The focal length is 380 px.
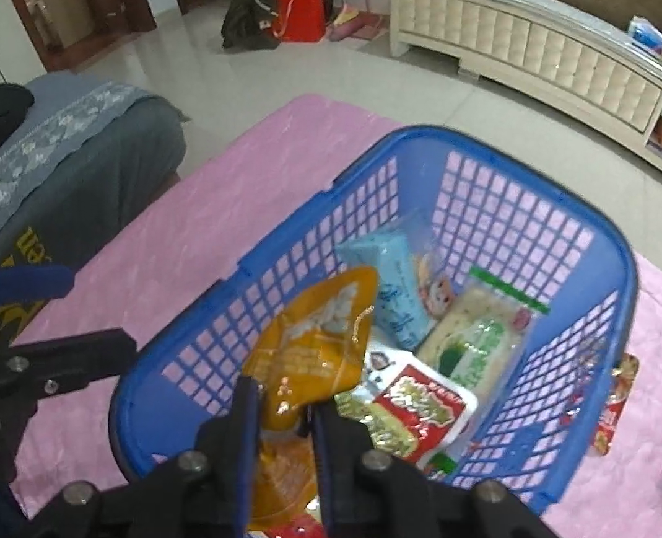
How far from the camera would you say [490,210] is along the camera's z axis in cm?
23.9

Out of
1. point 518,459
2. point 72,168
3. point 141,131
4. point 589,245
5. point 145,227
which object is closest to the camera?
point 518,459

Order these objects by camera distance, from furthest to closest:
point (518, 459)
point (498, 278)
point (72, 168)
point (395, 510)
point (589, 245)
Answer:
point (72, 168) → point (498, 278) → point (589, 245) → point (518, 459) → point (395, 510)

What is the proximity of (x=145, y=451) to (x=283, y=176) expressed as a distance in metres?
0.316

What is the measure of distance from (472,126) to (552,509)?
3.885ft

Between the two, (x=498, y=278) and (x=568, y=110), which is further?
(x=568, y=110)

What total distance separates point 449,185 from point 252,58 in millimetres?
1620

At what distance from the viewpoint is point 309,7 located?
143.6cm

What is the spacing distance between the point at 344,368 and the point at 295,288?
114 millimetres

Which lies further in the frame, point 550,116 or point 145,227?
point 550,116

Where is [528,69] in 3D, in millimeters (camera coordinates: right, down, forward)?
(759, -745, 1135)

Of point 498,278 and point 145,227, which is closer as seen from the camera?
point 498,278

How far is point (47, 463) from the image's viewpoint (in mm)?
218

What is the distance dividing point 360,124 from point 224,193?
18.7 centimetres

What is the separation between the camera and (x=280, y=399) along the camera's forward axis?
103 mm

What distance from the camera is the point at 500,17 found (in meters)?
1.043

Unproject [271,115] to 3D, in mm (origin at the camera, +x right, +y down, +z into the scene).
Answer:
(-73, -201, 461)

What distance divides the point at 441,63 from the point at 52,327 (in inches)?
63.99

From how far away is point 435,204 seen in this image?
0.867 ft

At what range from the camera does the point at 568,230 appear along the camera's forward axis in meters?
0.204

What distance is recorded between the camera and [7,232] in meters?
0.415

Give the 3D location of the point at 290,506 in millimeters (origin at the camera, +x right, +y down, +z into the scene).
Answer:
(-11, 75, 103)

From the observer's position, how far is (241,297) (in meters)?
0.177
